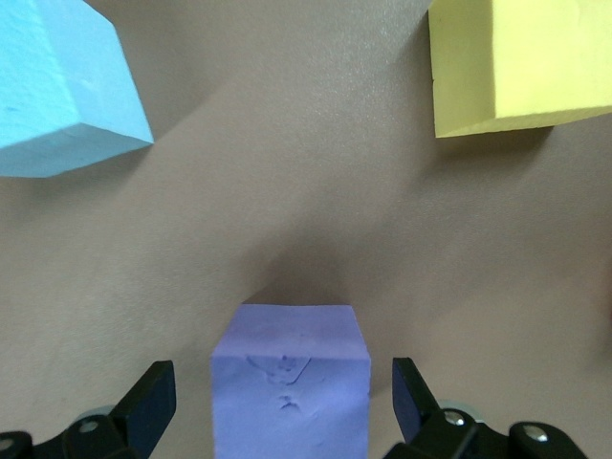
In the wrist camera, up or down from the end effector centerline, how far is the light blue block @ (71, 109) (millimetres)? Roughly is fine. Just the number. Use signs: + is up.

104

Can you tell how far the purple block @ (290, 365) is from the camera (millimetres)? Roughly is fine. Just the number.

137

Depth estimate for the light blue block @ (71, 109), please. (Unit: millimetres) Roughly is fine. Just the number.

122

How far left or right of the fingertips is the purple block @ (290, 365) (millimetres)? Roughly is fine. Just the number. Positive means left.

-4

